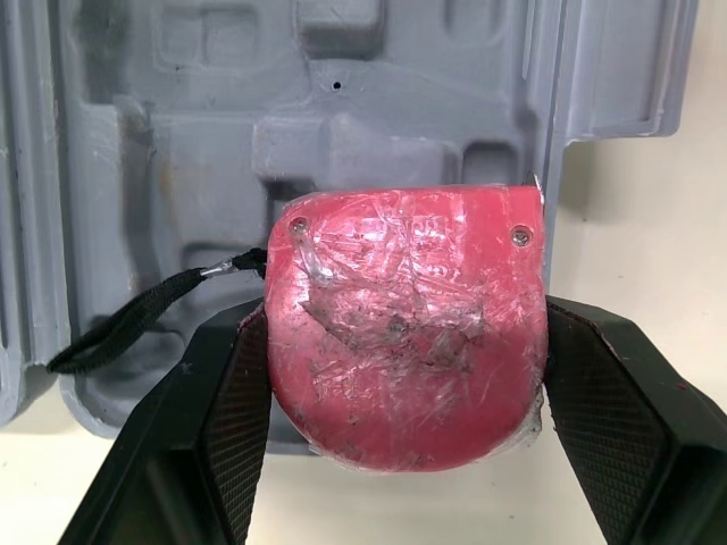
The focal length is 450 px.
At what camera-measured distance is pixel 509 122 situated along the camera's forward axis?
0.107 meters

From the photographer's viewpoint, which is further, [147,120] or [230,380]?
[147,120]

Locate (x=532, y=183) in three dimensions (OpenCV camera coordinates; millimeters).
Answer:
(39, -22, 104)

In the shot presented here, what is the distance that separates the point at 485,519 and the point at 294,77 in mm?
116

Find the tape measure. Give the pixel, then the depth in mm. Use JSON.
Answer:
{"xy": [404, 329], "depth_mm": 84}

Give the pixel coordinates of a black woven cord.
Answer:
(136,325)

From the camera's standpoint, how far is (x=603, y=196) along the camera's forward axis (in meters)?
0.120

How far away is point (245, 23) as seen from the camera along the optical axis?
0.110 metres

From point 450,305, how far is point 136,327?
79 millimetres

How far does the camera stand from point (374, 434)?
3.25 inches

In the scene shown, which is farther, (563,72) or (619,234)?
(619,234)

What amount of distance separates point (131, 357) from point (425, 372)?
85mm

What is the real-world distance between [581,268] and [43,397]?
0.161m

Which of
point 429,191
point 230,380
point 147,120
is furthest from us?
point 147,120

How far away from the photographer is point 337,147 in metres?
0.107

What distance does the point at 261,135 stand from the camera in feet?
0.359

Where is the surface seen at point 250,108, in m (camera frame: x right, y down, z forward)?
(-0.029, -0.042, 0.111)

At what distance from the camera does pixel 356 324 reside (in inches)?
3.33

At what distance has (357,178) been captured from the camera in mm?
106
